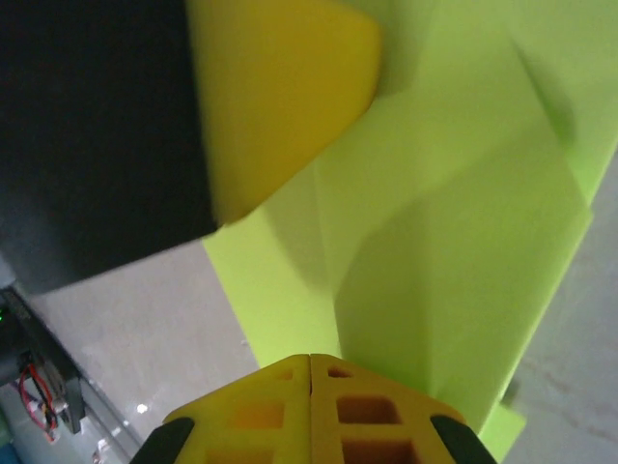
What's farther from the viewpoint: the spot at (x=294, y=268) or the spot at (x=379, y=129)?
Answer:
spot at (x=294, y=268)
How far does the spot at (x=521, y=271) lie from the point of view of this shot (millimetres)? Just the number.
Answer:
64
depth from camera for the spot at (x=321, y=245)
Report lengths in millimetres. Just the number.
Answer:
89
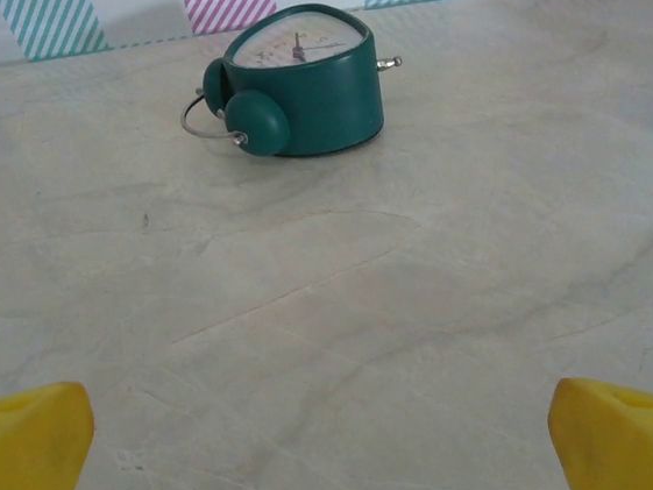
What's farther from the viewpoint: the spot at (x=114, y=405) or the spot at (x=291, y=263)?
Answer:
spot at (x=291, y=263)
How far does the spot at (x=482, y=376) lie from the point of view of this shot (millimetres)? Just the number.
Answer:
157
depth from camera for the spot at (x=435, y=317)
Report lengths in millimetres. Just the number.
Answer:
176
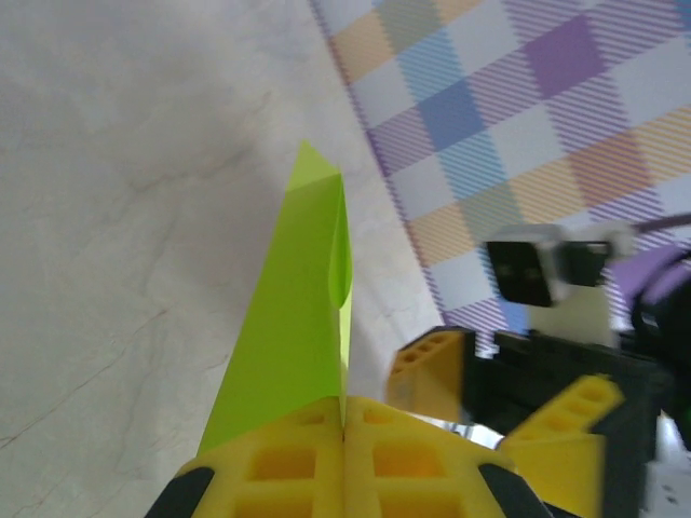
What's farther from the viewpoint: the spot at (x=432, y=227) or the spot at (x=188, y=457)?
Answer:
spot at (x=432, y=227)
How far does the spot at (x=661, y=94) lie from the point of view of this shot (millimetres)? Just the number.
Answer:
574
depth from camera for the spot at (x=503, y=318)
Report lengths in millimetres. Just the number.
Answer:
723
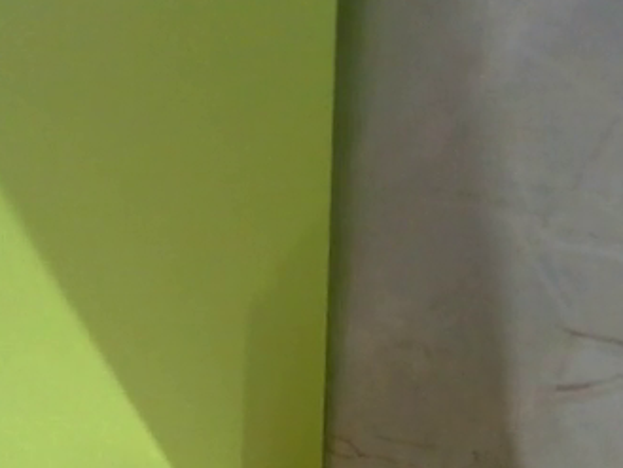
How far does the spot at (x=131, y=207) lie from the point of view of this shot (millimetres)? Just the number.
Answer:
83
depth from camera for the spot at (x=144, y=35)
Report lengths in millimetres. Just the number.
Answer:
74
